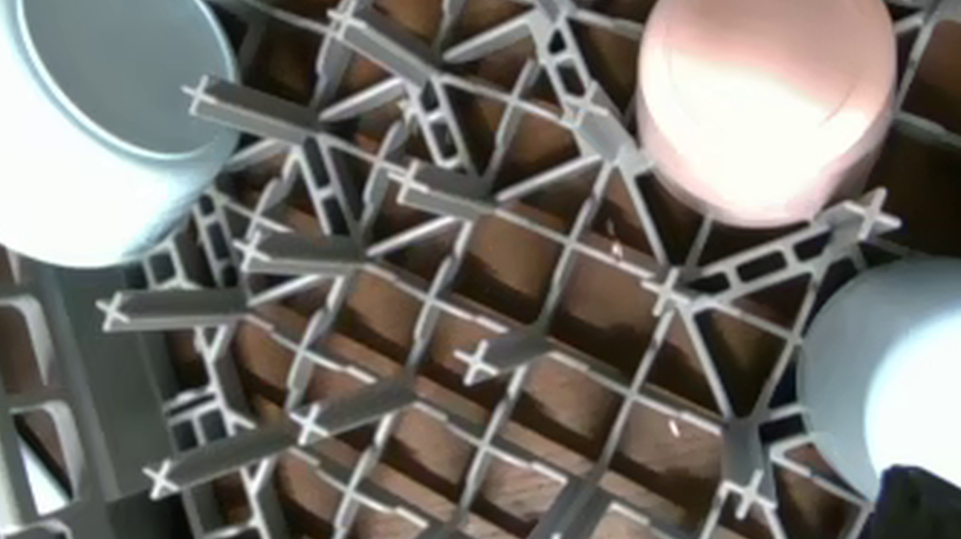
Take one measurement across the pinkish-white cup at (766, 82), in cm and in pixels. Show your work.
Actual size ≈ 5.6 cm
Edge pixels: (641, 82), (892, 82)
Apparent size = 892 - 641 = 251 px
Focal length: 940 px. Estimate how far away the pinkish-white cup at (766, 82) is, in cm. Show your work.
Distance from the camera = focal length * actual size / apparent size = 940 * 5.6 / 251 = 21.0 cm
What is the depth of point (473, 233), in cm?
34.5
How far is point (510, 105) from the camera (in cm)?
32.8
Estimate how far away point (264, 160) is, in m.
0.375
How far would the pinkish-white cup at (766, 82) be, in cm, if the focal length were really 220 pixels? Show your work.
Distance from the camera = focal length * actual size / apparent size = 220 * 5.6 / 251 = 4.9 cm
